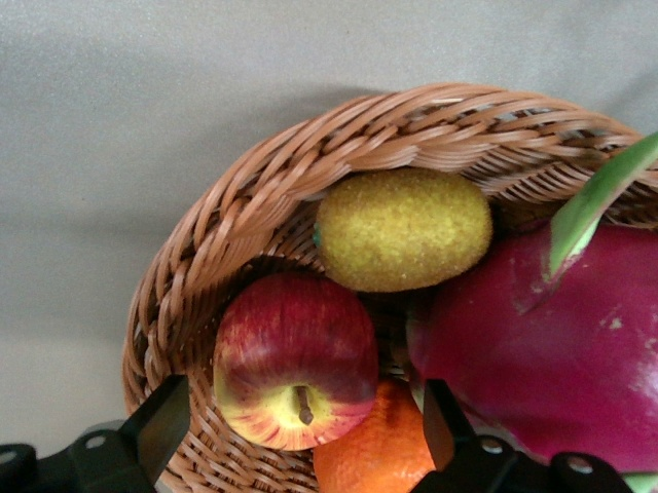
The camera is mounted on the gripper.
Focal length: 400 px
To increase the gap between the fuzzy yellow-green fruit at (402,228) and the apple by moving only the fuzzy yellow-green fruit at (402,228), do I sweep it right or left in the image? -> right
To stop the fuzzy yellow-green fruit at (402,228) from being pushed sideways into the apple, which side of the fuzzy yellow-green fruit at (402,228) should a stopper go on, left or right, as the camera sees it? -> left
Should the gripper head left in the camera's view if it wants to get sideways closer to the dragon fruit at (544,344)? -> no
